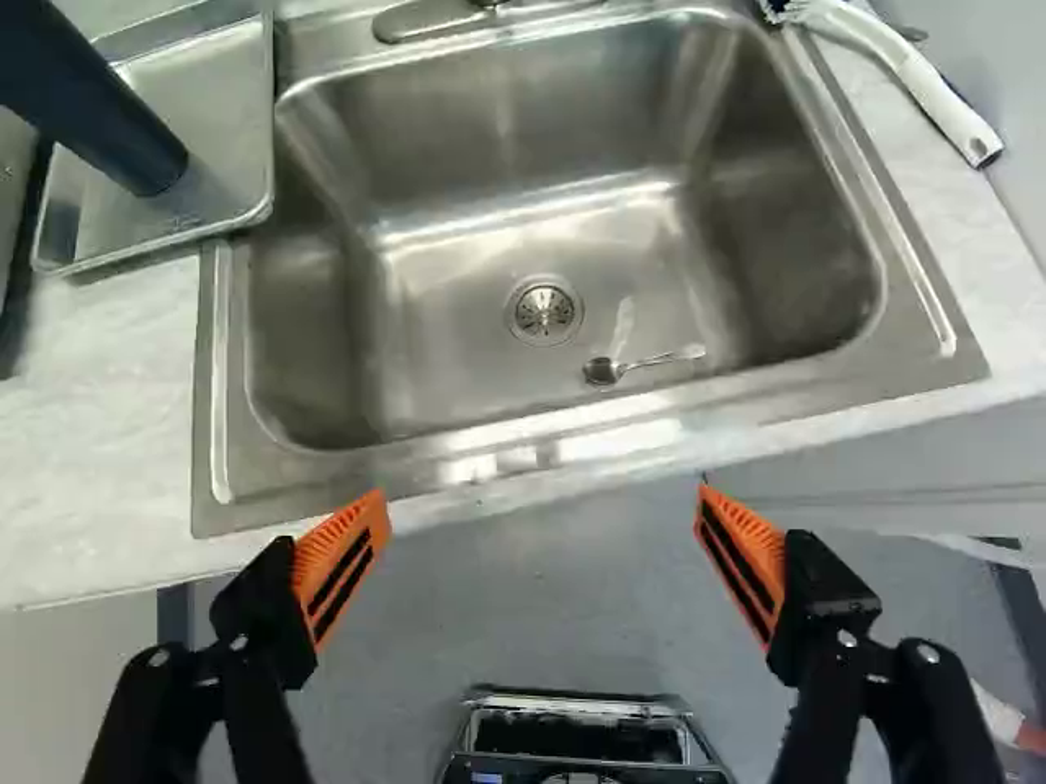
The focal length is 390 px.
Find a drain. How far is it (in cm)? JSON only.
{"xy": [543, 317], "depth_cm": 55.2}
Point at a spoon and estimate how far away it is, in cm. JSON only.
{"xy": [600, 371], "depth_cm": 52.8}
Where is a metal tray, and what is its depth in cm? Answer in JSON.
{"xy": [198, 61], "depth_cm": 41.2}
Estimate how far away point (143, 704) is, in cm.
8.8
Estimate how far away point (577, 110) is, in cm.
48.2
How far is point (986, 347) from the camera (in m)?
0.307
